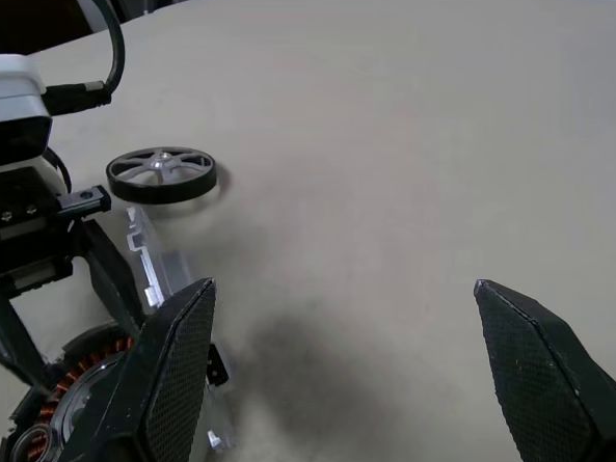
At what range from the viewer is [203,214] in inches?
11.75

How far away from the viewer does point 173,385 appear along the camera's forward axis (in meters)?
0.072

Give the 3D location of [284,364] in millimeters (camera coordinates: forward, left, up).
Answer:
(194, 11, -64)

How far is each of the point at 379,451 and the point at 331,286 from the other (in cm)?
9.1

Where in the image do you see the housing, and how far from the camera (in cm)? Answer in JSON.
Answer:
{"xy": [74, 399], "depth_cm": 16.2}

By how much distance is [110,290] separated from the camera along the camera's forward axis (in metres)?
0.171

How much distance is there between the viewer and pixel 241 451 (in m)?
0.165

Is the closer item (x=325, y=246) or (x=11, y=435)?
(x=11, y=435)

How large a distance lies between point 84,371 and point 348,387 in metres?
0.112

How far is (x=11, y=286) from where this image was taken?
17.3 centimetres

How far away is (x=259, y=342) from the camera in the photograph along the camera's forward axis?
206 mm

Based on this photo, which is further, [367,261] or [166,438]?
[367,261]

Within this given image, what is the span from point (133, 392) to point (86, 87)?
0.192 metres

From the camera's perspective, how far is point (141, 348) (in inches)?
2.88

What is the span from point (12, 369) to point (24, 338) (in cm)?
1.1

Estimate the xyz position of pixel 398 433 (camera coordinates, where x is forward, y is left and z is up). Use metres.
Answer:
(0.159, -0.036, -0.080)

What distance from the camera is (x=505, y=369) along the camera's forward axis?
8.8 cm

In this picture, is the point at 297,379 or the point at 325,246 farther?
the point at 325,246
